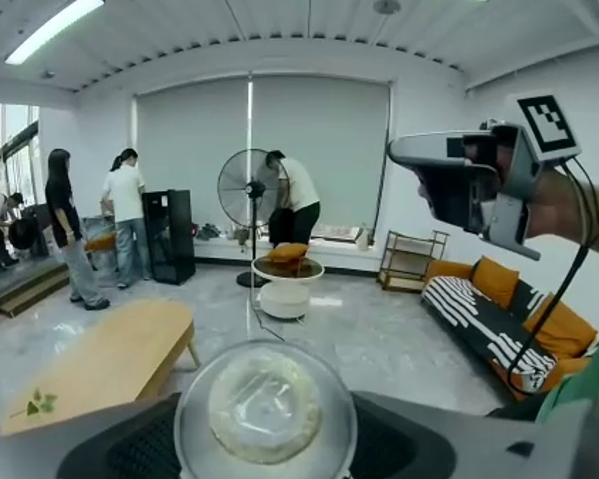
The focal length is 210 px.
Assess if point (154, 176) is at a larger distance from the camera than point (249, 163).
yes

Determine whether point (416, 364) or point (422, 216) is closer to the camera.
point (416, 364)

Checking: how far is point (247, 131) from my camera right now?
2.75 m

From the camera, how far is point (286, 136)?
2.82 m

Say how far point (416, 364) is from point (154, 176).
3.86 m

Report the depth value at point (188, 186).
2.86 m

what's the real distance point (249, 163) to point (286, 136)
0.95 m

